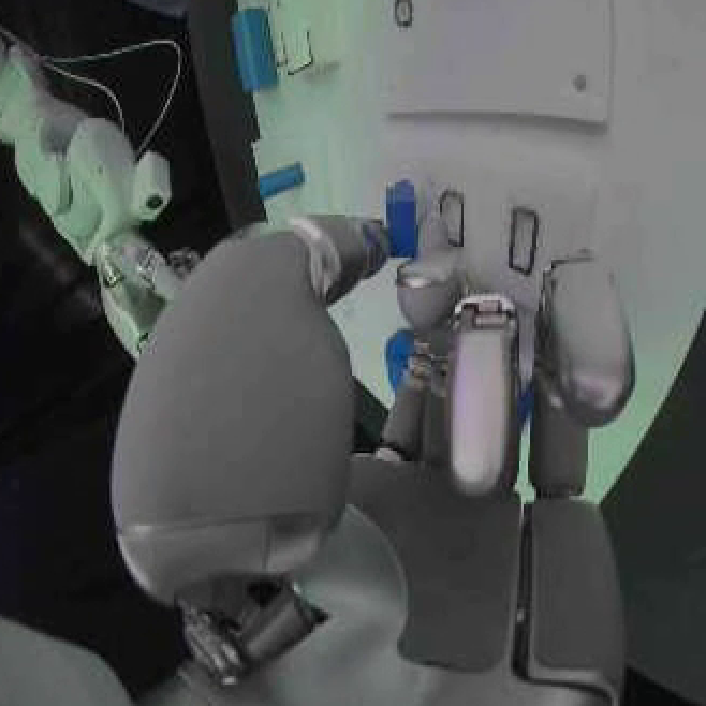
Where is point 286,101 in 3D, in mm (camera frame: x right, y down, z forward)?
(-60, -170, 207)

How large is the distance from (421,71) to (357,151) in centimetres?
7.1

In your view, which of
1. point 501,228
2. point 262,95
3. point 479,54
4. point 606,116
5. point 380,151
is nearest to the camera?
point 606,116

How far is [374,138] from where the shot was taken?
0.496 feet

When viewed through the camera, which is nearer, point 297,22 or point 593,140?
point 593,140

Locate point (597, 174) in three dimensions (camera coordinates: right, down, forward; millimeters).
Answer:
(89, -48, 73)

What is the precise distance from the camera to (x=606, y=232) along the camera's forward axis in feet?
0.263

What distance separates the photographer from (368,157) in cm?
16.3

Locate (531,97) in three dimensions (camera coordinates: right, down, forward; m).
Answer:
(0.064, -0.071, 0.074)

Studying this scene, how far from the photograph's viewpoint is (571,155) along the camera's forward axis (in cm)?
7.8

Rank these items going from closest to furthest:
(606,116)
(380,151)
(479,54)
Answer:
1. (606,116)
2. (479,54)
3. (380,151)

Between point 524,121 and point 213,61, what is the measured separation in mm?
459

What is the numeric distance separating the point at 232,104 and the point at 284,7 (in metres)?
0.232

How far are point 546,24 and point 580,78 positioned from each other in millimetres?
19

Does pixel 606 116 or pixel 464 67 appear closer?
pixel 606 116

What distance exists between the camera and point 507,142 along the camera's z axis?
96mm

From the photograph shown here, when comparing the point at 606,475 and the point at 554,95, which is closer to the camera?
the point at 554,95

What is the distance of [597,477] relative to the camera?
0.127m

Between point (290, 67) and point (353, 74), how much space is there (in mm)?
49

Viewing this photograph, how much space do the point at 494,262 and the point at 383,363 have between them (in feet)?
0.528

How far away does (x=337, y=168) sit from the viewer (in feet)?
0.620

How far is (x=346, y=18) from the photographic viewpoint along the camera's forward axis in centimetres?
12.1

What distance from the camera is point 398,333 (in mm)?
217
